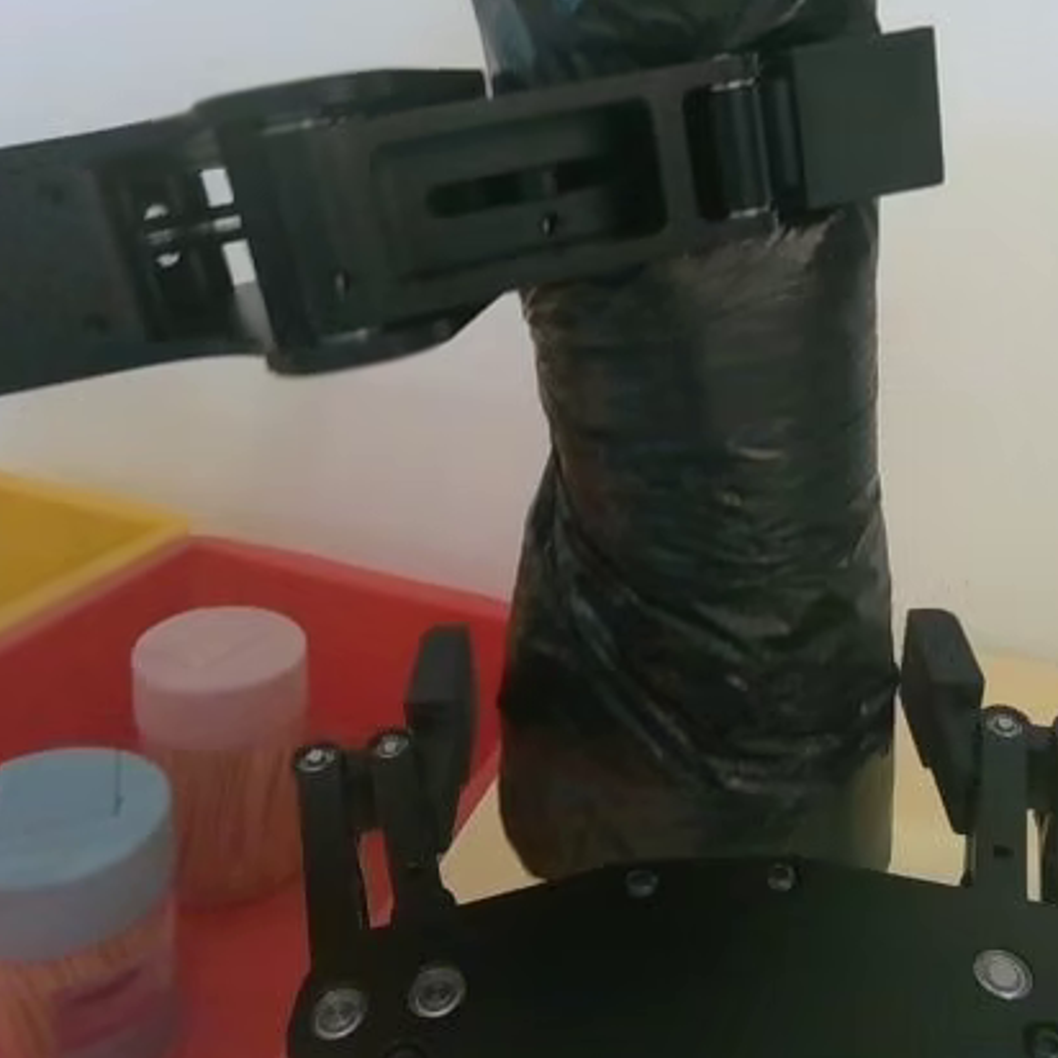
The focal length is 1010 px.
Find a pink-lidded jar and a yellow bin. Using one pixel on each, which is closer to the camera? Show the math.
Pink-lidded jar: at (219, 674), depth ≈ 29.3 cm
Yellow bin: at (32, 545), depth ≈ 42.3 cm
Depths: 29.3 < 42.3
Closer: pink-lidded jar
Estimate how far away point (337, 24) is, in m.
0.37
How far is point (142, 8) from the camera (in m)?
0.39
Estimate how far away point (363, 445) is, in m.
0.42
